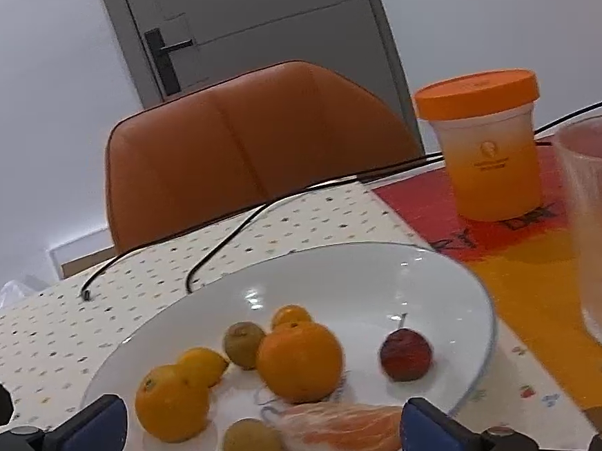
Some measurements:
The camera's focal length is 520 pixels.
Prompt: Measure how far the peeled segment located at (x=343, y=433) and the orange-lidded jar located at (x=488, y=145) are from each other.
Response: Around 26 centimetres, point to point.

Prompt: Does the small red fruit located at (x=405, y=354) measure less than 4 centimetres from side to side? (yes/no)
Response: Yes.

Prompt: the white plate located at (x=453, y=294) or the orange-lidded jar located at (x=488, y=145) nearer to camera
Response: The white plate is nearer the lens.

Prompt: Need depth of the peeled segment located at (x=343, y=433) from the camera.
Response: About 19 centimetres.

